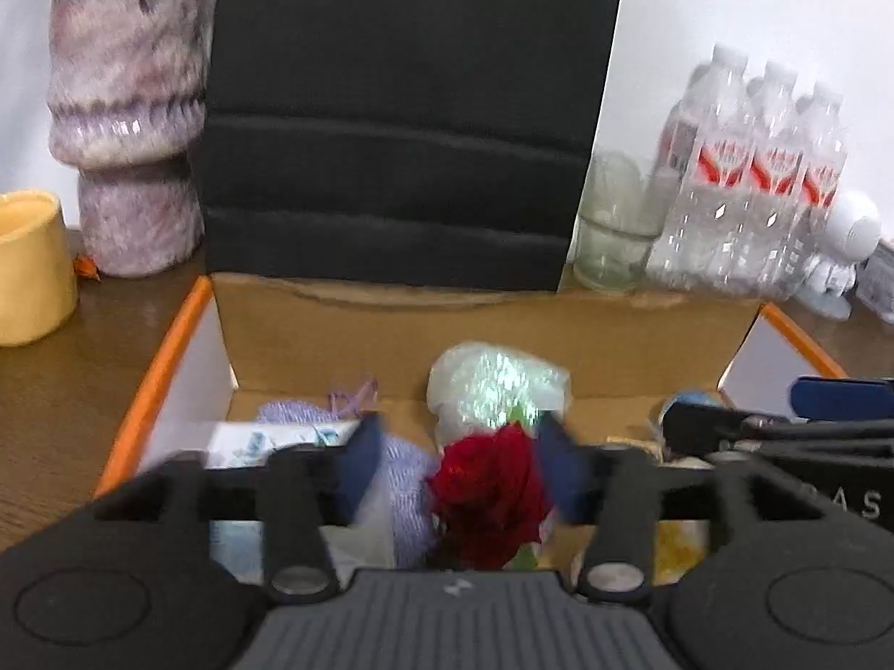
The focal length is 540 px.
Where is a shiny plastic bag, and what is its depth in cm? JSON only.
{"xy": [499, 385], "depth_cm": 23.0}
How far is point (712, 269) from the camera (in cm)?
49.4
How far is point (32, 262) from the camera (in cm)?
26.4
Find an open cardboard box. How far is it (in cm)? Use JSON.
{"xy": [391, 328], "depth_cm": 27.2}
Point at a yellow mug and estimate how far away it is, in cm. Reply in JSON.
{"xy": [3, 277], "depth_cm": 24.8}
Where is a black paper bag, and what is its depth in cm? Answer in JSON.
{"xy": [413, 83], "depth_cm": 31.7}
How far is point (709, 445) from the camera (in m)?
0.15
